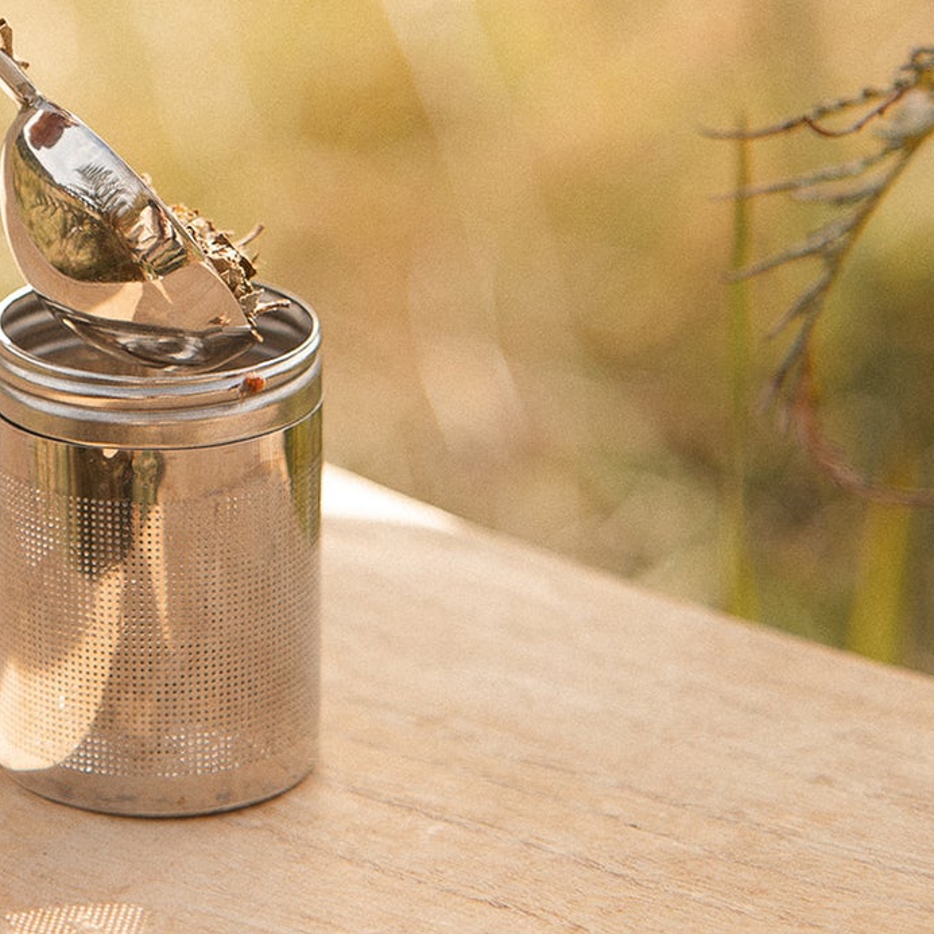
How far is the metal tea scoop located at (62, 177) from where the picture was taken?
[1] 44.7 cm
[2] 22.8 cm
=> [1] 44.7 cm
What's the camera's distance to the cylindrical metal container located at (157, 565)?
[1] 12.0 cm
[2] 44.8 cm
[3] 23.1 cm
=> [2] 44.8 cm
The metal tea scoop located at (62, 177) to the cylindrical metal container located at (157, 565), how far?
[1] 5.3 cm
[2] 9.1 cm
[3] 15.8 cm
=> [1] 5.3 cm
